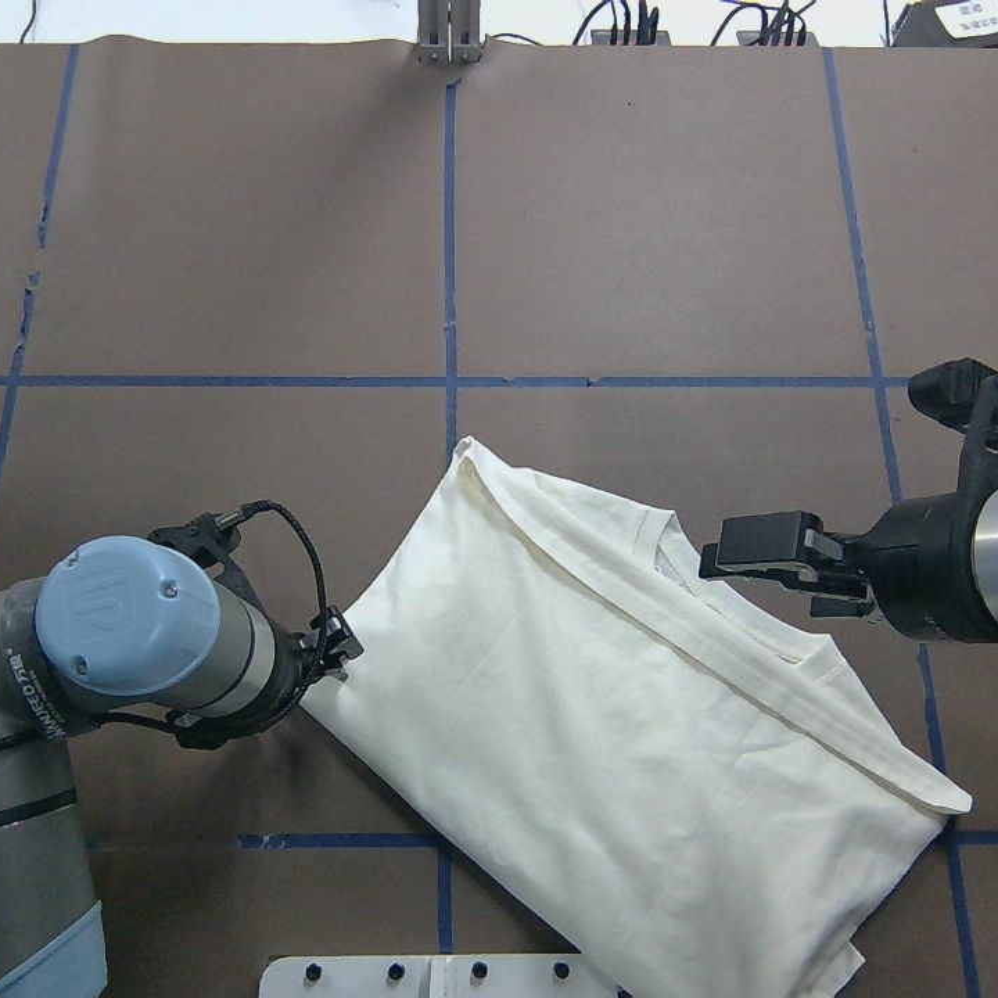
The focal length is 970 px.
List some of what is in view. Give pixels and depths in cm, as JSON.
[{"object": "aluminium frame post", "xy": [448, 31], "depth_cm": 99.0}]
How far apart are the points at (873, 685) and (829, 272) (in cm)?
40.1
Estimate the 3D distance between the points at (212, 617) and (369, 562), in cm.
34.1
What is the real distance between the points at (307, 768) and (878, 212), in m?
0.763
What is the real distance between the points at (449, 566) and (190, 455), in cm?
26.0
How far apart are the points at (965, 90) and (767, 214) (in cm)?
27.5
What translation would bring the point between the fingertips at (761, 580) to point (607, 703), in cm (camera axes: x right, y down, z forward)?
-7.2, 11.5, 17.8
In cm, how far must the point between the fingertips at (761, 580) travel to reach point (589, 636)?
22.6
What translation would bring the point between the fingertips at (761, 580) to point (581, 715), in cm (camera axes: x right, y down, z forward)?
-9.4, 12.4, 17.0
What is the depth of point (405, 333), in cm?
91.6
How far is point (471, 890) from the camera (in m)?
0.742
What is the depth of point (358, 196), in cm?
97.4
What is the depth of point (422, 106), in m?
1.013
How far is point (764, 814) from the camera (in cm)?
75.4
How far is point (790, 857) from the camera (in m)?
0.734
